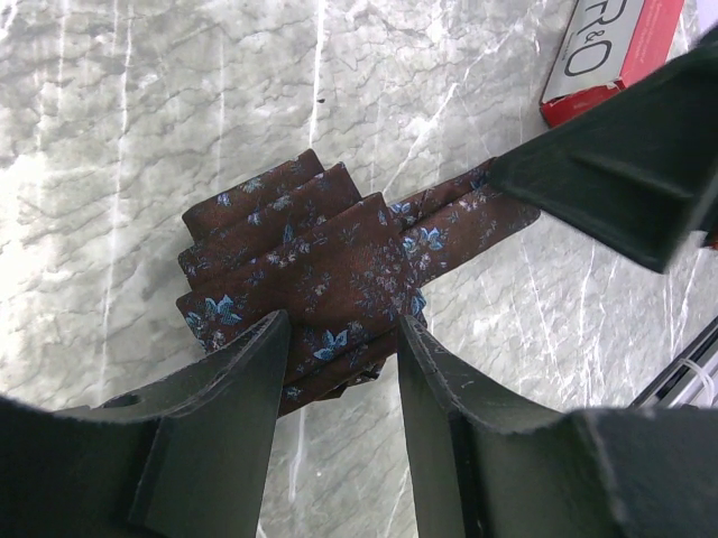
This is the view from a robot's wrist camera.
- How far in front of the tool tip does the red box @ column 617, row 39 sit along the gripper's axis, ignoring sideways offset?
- 0.187 m
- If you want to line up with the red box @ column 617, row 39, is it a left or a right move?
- right
